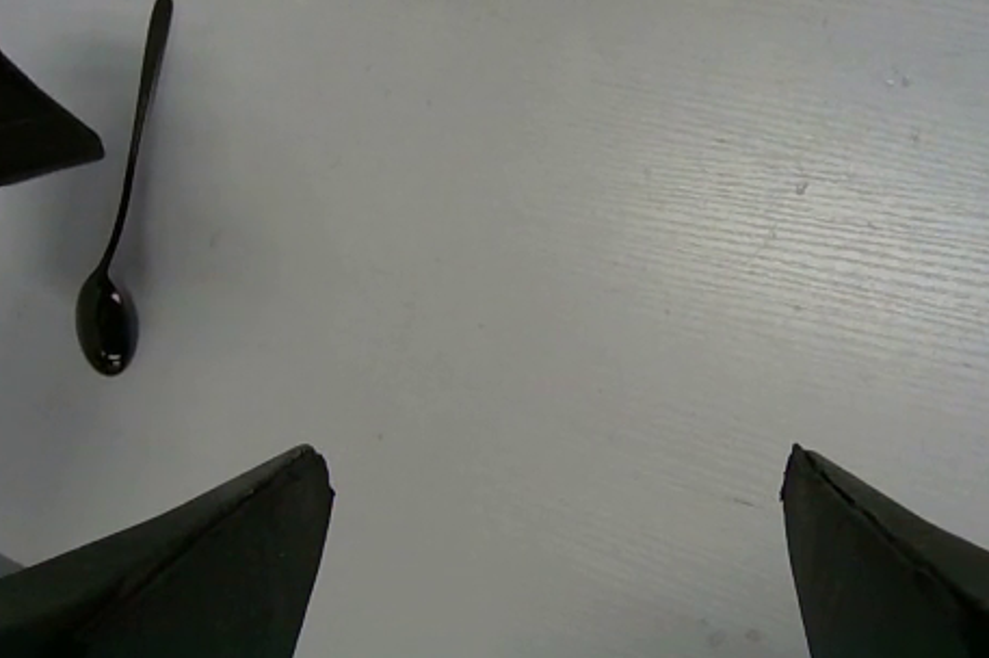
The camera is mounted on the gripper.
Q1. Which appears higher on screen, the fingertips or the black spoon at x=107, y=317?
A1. The black spoon at x=107, y=317

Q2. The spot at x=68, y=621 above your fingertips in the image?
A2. No

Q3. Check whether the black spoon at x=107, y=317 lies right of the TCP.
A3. No

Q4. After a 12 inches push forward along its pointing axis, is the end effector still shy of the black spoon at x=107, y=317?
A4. No

